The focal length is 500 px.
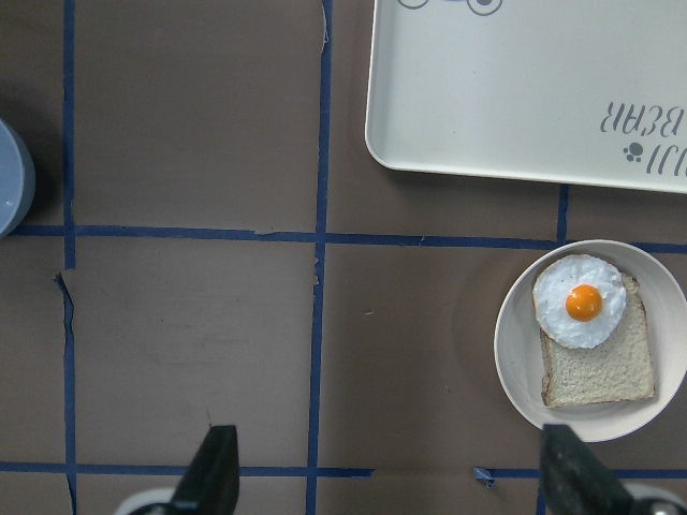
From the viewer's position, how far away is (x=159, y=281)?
19.16 inches

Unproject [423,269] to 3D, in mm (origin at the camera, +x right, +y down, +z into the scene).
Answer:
(75, 13, 497)

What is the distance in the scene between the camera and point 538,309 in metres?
0.481

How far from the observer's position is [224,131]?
478mm

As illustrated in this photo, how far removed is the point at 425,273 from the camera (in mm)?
497

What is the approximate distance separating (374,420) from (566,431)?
1.271 ft

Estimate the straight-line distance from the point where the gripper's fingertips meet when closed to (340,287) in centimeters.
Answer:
33.6

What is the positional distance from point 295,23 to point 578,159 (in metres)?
0.306

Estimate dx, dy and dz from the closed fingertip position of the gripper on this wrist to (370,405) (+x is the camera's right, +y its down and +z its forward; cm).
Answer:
(1.1, 9.3, 34.5)

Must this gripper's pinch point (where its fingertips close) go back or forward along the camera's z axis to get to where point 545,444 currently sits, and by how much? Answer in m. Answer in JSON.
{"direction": "back", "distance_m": 0.018}

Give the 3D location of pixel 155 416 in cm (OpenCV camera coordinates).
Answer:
(-19.4, 16.1, 49.7)

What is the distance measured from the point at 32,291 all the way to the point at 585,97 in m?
0.574

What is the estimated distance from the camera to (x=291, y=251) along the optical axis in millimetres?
490

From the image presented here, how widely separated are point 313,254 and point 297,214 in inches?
1.70

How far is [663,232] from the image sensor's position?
1.653 feet

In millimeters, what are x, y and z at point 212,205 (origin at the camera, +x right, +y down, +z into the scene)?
(-132, -50, 483)

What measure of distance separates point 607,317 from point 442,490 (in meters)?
0.242

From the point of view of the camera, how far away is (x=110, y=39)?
0.467m

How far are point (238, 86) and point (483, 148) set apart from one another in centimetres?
24.5

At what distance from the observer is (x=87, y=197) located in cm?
47.7

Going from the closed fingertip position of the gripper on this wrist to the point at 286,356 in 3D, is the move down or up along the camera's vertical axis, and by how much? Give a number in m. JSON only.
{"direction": "down", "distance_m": 0.042}

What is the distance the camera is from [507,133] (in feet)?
1.602
